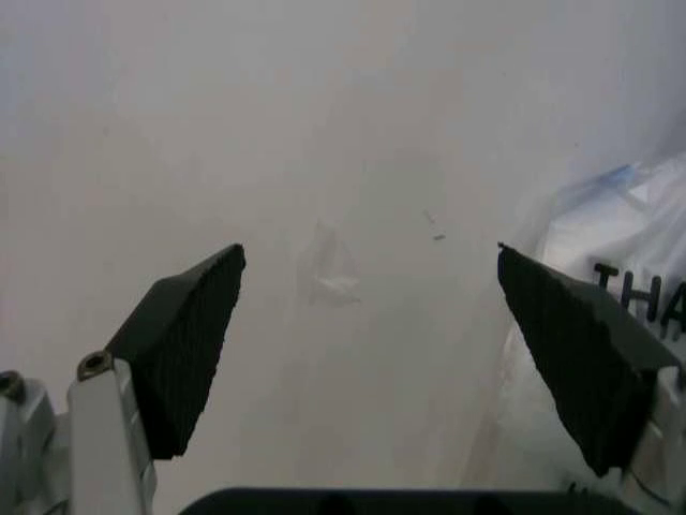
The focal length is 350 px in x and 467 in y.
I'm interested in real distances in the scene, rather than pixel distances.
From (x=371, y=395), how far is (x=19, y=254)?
43.6cm

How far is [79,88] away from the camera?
37.5 cm

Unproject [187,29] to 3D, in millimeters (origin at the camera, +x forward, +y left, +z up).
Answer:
(357, 160, 178)

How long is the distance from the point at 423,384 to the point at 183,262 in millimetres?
291

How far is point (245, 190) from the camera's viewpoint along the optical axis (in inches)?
14.83

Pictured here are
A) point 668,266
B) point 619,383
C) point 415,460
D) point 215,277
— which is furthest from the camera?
point 415,460

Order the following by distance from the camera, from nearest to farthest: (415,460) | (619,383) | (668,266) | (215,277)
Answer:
(619,383) → (215,277) → (668,266) → (415,460)

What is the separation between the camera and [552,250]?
1.069 feet

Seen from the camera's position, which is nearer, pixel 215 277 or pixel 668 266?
pixel 215 277

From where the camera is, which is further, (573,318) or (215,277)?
(215,277)

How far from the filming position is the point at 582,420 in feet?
0.283

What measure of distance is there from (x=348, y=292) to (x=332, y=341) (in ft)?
0.155

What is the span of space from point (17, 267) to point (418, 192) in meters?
0.476

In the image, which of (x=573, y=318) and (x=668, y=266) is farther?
(x=668, y=266)

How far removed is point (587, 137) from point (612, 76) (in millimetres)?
46

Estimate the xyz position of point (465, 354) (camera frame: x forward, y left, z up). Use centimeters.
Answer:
(38.2, -13.7, -7.9)

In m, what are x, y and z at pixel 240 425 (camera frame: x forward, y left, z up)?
(0.418, 0.122, -0.150)

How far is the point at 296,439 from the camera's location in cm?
41.4

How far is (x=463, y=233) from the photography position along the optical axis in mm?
365

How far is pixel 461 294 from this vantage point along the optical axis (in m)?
0.374

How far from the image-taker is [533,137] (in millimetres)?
345

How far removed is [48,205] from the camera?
0.398 meters

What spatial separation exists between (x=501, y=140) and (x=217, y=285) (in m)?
0.325
